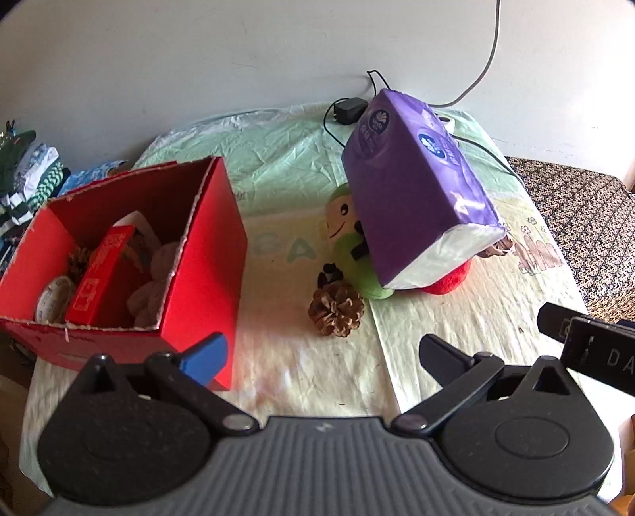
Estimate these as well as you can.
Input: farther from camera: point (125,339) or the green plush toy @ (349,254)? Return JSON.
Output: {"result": "green plush toy @ (349,254)"}
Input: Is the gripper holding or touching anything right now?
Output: The gripper's jaws are open and don't appear to be holding anything.
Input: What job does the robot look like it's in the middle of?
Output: Possibly sorting items into a box
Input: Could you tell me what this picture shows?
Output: A black gripper is in front of a cloth-covered surface with an open red box of assorted items, a pine cone, a green plush toy and a purple bag, set against a pale wall.
